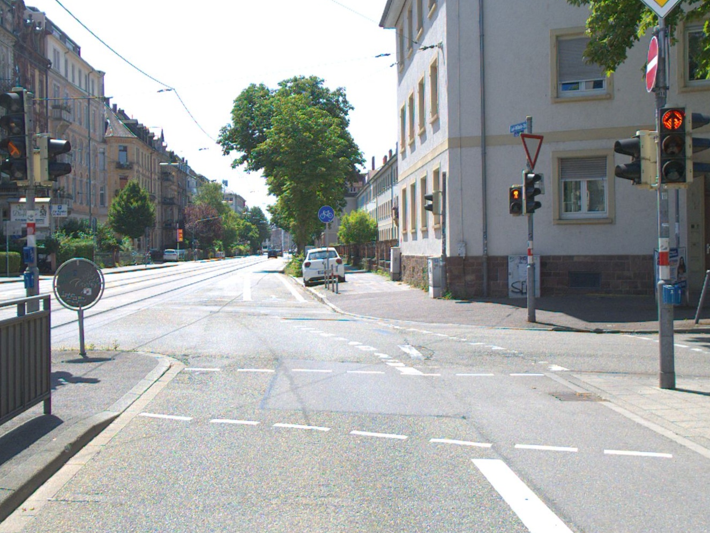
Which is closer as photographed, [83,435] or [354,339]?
[83,435]

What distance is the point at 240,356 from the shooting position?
12136 mm

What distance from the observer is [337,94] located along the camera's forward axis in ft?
207

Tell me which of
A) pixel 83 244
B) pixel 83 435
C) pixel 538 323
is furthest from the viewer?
pixel 83 244

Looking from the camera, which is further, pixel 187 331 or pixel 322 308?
pixel 322 308

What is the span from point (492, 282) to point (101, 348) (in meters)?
12.8

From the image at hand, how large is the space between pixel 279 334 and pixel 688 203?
38.4ft

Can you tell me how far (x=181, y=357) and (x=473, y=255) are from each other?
12721 millimetres

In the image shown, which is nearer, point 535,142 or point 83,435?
point 83,435

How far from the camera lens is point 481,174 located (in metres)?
23.3

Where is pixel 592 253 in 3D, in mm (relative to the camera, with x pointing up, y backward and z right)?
(328, -22451, 6046)

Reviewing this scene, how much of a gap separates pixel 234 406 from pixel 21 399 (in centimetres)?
235

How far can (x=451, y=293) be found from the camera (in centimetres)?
2340

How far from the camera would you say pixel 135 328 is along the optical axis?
16254 mm

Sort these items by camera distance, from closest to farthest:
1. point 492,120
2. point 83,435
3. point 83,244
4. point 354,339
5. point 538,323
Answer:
point 83,435 → point 354,339 → point 538,323 → point 492,120 → point 83,244

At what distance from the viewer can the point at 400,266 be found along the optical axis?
34760 millimetres

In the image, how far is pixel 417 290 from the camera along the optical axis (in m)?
27.3

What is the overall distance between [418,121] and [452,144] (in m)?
5.84

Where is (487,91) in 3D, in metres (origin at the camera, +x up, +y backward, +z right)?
(4.43, -23.14, 3.51)

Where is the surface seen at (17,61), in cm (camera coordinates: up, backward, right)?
(1519, -6589, -2627)

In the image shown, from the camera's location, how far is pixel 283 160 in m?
51.9

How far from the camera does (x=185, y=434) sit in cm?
718

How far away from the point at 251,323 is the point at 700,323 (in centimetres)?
873
